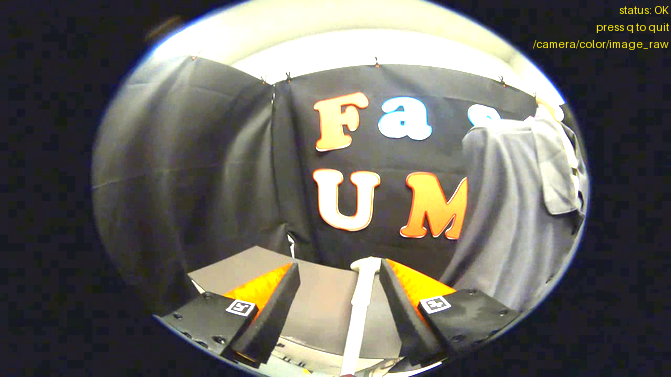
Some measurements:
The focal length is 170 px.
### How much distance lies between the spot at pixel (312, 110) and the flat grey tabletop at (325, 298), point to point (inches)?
36.1 inches.

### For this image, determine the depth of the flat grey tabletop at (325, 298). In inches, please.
12.0 inches.

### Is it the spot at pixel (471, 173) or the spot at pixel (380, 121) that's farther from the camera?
The spot at pixel (380, 121).

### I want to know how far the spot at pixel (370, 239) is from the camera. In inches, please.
29.7 inches.

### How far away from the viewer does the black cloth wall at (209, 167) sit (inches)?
22.5 inches.

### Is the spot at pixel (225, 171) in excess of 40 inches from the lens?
No.

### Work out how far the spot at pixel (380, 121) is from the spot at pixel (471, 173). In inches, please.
24.9 inches.

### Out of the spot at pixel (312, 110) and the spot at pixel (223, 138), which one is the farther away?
The spot at pixel (312, 110).

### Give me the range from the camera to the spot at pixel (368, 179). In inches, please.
28.6 inches.

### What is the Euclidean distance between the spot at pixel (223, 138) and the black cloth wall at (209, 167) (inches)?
6.6 inches.

